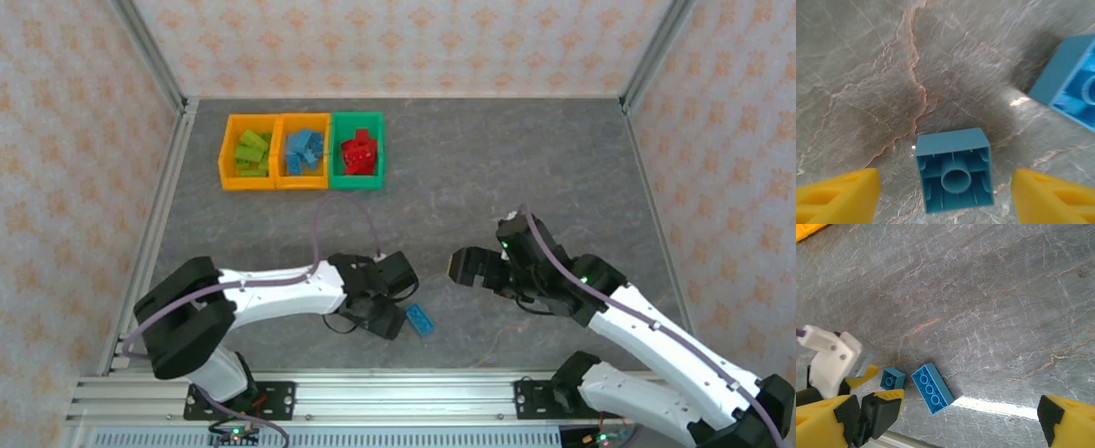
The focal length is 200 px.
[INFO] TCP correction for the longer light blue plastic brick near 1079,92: right 5.4 centimeters and up 4.2 centimeters
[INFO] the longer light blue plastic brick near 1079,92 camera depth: 7.8 centimeters
